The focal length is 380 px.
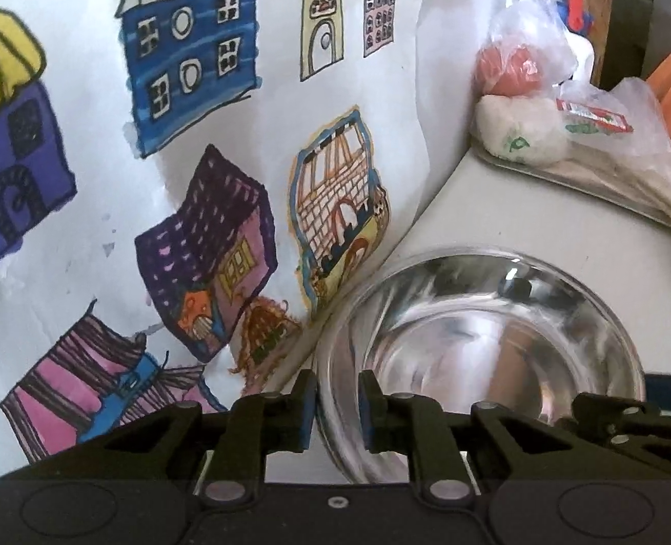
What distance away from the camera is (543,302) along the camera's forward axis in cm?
20.1

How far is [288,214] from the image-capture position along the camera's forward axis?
0.16 metres

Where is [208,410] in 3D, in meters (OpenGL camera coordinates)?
(-0.056, -0.060, -0.154)

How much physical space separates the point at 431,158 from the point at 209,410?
0.25 metres

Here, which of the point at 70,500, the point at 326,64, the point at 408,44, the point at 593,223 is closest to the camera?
the point at 70,500

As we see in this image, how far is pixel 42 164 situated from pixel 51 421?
7.3 centimetres

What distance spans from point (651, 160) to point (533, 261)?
22.8 cm

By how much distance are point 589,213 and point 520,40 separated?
18.6 centimetres

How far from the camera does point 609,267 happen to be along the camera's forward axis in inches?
9.92

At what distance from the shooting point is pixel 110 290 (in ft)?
0.31

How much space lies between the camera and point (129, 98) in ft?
0.25

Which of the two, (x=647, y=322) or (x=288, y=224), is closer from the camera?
(x=288, y=224)

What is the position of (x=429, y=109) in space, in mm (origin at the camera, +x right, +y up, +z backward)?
(71, 125, -268)

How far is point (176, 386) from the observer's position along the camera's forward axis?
0.13 metres

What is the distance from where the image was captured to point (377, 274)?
212 millimetres

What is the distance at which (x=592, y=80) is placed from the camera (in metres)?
0.38

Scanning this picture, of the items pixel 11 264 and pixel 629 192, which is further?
pixel 629 192

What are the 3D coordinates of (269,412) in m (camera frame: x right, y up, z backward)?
(-0.018, -0.038, -0.098)

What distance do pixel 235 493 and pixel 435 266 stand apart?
0.18 metres

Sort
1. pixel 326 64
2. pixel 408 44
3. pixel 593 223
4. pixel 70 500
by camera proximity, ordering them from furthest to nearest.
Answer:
pixel 593 223
pixel 408 44
pixel 326 64
pixel 70 500

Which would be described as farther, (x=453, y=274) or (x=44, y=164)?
(x=453, y=274)

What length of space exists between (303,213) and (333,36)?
8.1 centimetres

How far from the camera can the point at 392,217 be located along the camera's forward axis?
0.777 feet
